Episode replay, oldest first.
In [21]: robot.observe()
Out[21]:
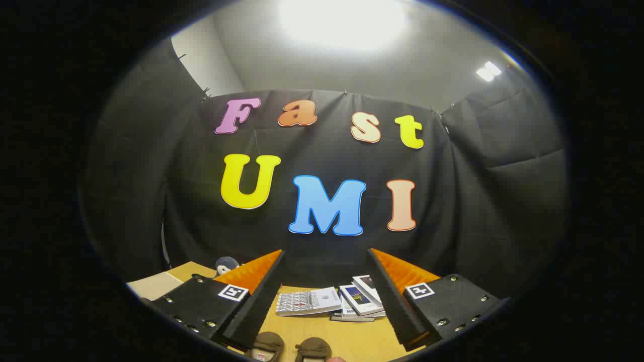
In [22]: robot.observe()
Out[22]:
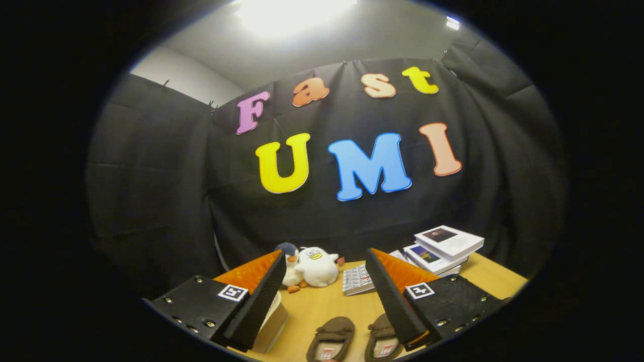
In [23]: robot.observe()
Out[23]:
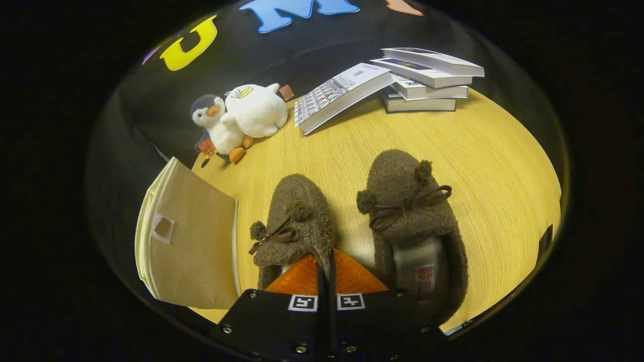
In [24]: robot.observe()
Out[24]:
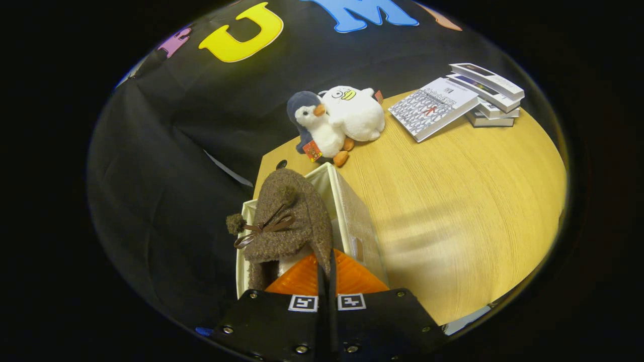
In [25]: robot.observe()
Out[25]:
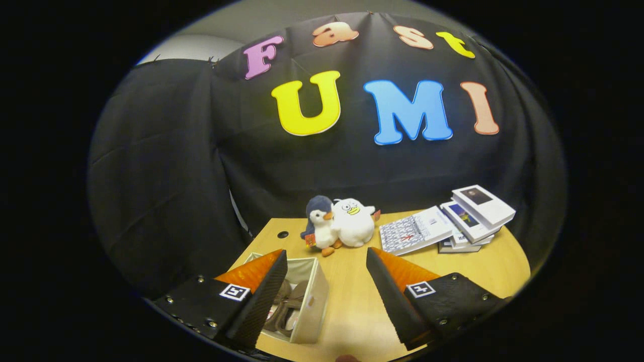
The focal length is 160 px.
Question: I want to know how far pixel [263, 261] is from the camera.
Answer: 4.6 inches.

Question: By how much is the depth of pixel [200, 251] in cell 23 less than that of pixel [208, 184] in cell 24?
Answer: 21.7 inches.

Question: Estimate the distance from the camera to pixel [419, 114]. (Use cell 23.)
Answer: 10.3 inches.

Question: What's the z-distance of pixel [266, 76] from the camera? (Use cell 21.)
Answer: 76.5 inches.

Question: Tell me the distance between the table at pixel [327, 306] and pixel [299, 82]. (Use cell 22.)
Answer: 51.7 inches.

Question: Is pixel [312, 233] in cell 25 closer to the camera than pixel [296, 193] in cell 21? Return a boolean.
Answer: True

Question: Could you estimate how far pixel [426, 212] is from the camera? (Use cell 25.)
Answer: 21.2 inches.

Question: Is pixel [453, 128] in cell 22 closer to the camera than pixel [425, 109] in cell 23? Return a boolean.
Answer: False

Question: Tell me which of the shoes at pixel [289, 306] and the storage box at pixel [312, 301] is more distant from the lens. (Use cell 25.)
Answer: The shoes.

